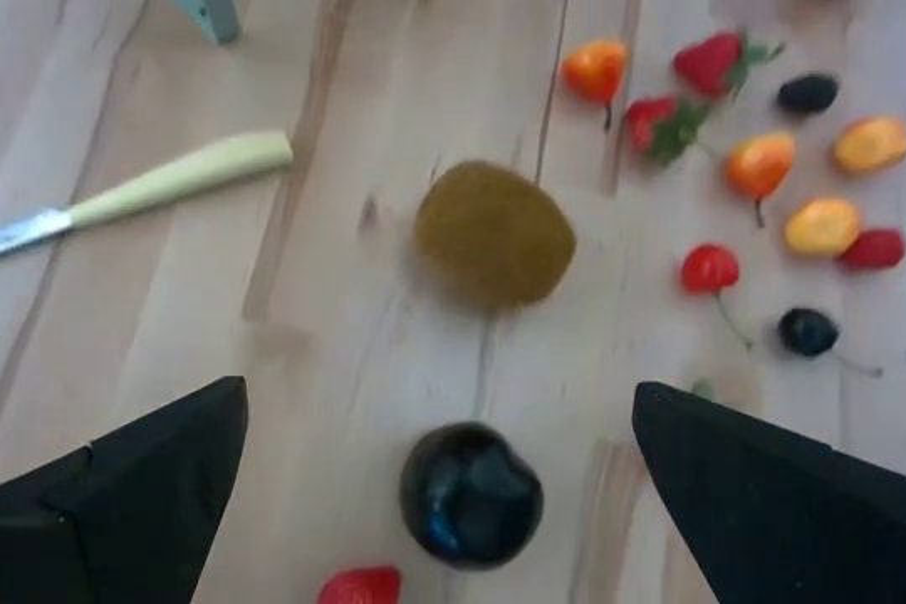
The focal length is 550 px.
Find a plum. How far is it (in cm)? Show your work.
Position in the image: (472, 492)
Edge pixels: (414, 444), (521, 551)
Apparent span = √((521 − 414)² + (551 − 444)²) = 151 px
Actual span ≈ 5.7 cm
Depth = focal length × actual span ÷ apparent span = 550 × 5.7 ÷ 151 = 20.8 cm
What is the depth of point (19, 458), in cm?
23.2
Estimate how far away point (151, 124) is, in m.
0.274
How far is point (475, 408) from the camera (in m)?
0.257
